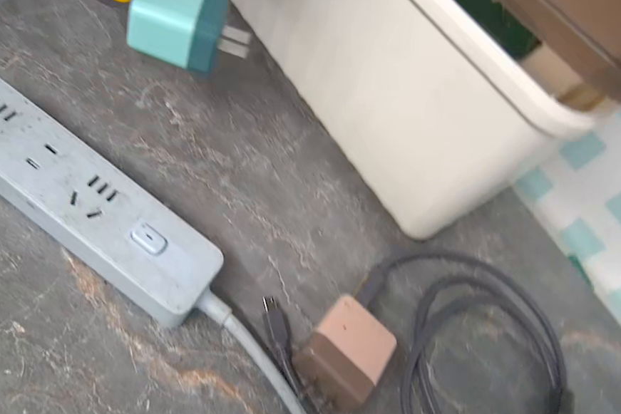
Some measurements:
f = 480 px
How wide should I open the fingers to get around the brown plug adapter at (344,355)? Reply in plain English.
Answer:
Somewhere near 42 millimetres.
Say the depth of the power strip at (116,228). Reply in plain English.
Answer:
Its depth is about 249 millimetres.
